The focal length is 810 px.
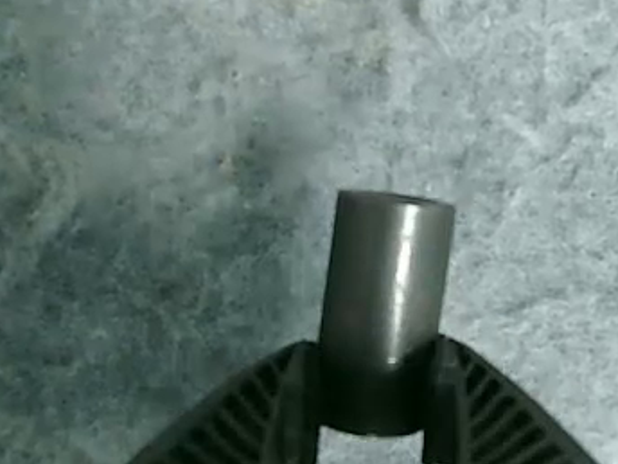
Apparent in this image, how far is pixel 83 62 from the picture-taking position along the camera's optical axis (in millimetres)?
184

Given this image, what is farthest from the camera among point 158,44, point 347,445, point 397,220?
point 158,44

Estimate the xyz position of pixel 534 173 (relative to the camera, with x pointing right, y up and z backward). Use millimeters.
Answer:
(51, 13, -180)

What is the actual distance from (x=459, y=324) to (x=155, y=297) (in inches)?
2.47

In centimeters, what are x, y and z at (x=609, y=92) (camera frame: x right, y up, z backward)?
(7.2, 3.3, -18.6)

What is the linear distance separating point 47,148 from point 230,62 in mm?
43

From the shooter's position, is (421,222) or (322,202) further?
(322,202)

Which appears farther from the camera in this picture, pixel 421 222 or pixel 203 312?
pixel 203 312

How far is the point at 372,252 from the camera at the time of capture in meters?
0.122

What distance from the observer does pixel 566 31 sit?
0.190m

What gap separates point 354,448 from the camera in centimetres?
16.2

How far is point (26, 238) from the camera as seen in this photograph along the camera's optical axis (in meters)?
0.173

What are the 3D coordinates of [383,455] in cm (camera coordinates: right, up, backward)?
(1.5, -4.5, -16.2)

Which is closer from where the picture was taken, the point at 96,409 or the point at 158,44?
the point at 96,409

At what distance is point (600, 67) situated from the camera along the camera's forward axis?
188 millimetres

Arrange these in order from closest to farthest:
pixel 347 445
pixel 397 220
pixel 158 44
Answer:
1. pixel 397 220
2. pixel 347 445
3. pixel 158 44

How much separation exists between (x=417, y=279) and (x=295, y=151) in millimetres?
65

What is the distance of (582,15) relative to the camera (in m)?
0.192

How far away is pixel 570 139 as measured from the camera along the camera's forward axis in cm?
18.2

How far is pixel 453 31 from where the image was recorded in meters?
0.189

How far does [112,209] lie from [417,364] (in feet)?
0.263

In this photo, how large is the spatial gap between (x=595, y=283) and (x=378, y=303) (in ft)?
0.240

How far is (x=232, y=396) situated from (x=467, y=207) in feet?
0.280
